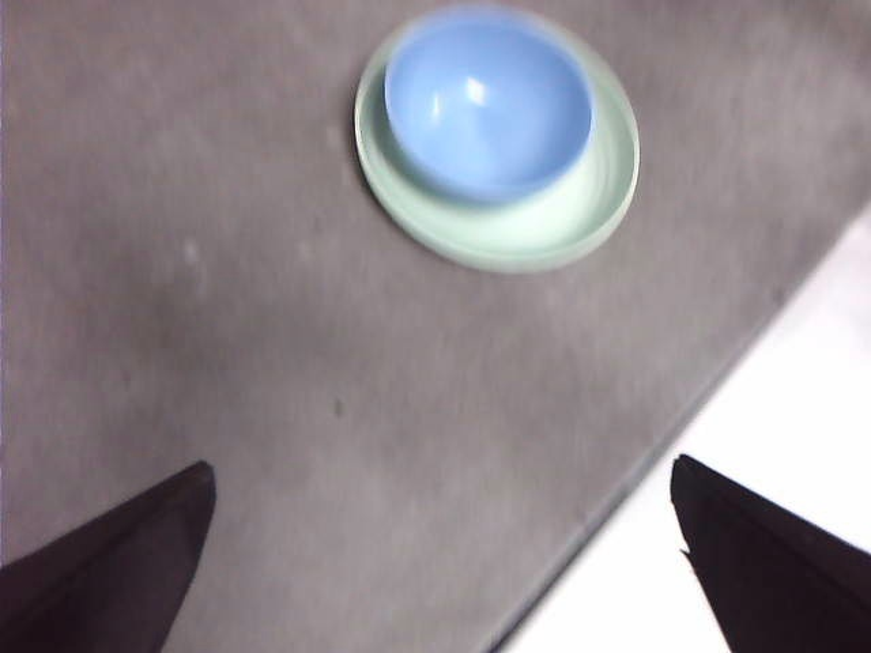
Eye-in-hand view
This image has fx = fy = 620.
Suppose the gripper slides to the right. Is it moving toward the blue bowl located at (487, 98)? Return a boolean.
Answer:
True
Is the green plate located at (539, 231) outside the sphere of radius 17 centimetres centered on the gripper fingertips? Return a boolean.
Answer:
True
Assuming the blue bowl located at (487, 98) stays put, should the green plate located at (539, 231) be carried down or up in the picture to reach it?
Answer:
up
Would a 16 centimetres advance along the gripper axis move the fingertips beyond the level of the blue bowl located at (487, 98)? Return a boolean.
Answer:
False
